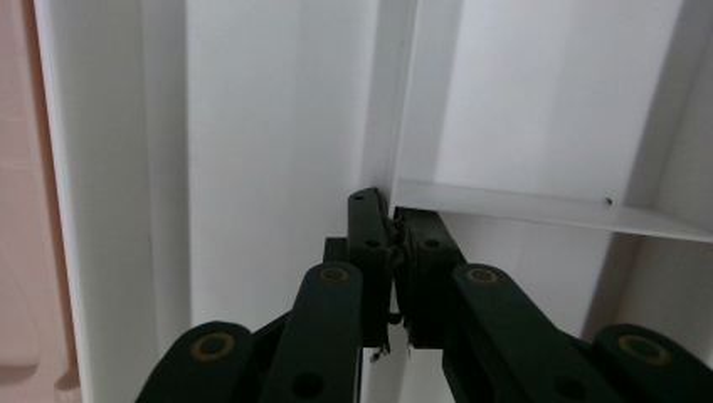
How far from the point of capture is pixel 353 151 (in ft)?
0.476

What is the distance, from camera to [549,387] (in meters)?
0.049

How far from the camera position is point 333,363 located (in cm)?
5.3

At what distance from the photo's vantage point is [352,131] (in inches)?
5.60

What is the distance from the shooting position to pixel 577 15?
12.4 cm

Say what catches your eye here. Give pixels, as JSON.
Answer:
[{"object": "cross wall", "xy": [545, 210]}, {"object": "thin white divider", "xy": [396, 101]}]

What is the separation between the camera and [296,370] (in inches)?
2.03

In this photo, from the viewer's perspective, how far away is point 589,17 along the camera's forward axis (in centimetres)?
12.4
